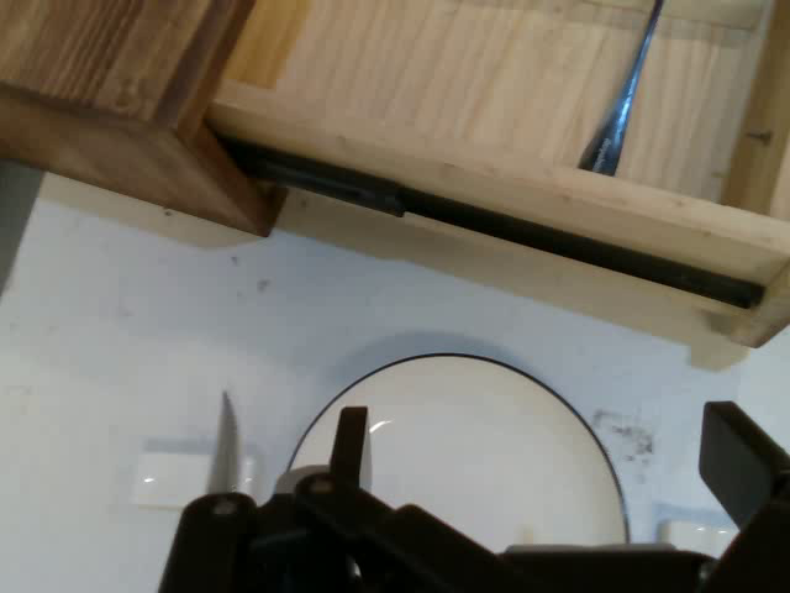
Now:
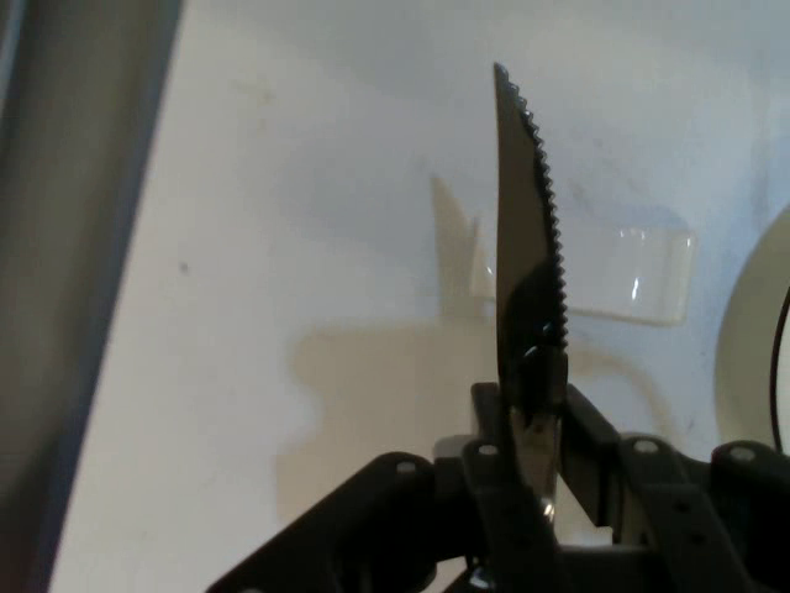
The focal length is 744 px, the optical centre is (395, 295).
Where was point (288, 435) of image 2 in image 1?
out of view
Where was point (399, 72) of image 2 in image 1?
[99, 372]
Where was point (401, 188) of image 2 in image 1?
[97, 442]
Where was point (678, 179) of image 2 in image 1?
[254, 425]
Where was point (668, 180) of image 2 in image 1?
[249, 426]
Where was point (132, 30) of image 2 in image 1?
out of view
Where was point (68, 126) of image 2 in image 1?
out of view
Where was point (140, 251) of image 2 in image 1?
out of view
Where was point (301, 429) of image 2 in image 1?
out of view
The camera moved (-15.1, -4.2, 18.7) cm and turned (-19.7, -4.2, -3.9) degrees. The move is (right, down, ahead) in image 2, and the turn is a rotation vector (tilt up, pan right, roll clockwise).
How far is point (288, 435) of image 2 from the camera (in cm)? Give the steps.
In image 1: out of view, so can't triangulate
Estimated depth ≈ 30.2 cm
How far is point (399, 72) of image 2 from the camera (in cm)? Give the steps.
In image 1: (99, 372)
Lens distortion: small
Without the rotation = (99, 372) rotated by (19.7, 4.2, 3.9) degrees = (158, 95)
Disparity in x = 158 - 399 = -241 px
Pixels from centre = 158 - 395 = -237 px
Depth = (focal length · move right - pixels from centre · move ahead) / disparity = (744 · (-15.1) - (-237) · 18.7) / (-241) = (-11234.4 - (-4431.9)) / (-241) = -6802.5 / (-241) = 28.2 cm
